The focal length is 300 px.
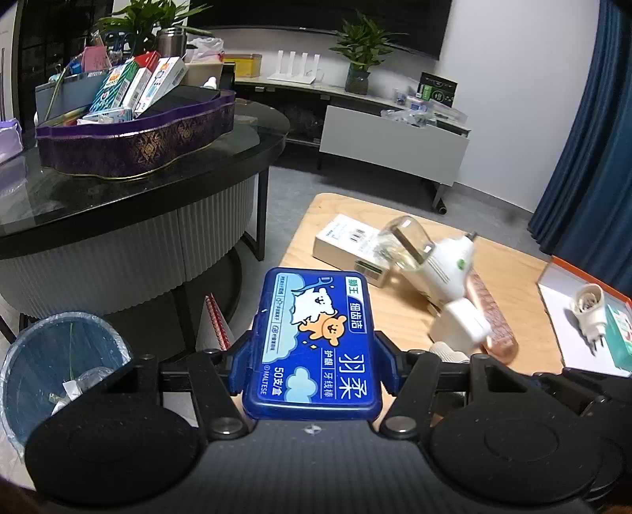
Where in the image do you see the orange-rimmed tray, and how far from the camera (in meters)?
[552, 268], 0.317 meters

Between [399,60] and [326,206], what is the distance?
4.521 feet

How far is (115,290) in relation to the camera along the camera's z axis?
337 millimetres

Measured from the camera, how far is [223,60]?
1161 mm

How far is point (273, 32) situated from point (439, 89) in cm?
92.7

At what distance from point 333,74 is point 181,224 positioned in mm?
1381

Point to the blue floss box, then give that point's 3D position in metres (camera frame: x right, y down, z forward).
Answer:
(312,348), at (-0.001, 0.034, 0.127)

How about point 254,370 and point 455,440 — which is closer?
point 455,440

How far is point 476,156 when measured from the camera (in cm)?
145.9

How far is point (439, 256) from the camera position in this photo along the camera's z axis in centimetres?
24.8

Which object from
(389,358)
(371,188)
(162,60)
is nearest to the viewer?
(389,358)

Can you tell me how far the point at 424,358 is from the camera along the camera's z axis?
0.314 feet

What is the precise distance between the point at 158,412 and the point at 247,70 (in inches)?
61.81

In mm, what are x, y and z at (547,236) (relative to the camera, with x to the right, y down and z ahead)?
(1310, -202, 1282)

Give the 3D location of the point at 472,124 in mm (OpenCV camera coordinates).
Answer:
(882, -828, 1346)

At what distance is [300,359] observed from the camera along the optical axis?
12.3 centimetres

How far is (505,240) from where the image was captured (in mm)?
1312

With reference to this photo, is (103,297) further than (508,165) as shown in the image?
No

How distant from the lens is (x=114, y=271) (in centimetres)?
31.9
